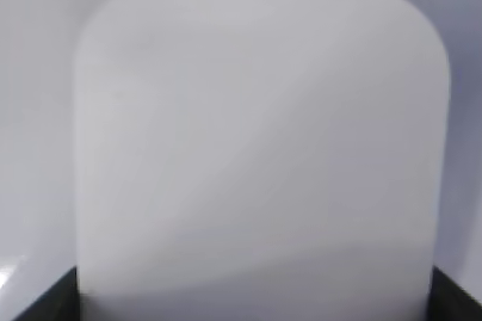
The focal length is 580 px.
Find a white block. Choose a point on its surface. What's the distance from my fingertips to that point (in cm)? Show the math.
Where the fingertips would meet: at (248, 299), depth: about 12.1 cm
White block: at (258, 222), depth: about 10.1 cm
Ahead = object depth - fingertip depth = 10.1 - 12.1 = -2.0 cm
Right of the fingertips: about 0.2 cm
Down from the fingertips: about -1.7 cm
Straight-line distance = sqrt(ahead^2 + right^2 + down^2) = sqrt((-2.0)^2 + 0.2^2 + (-1.7)^2) = 2.6 cm
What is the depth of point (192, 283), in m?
0.103
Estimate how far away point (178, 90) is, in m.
0.096
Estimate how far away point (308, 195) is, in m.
0.100
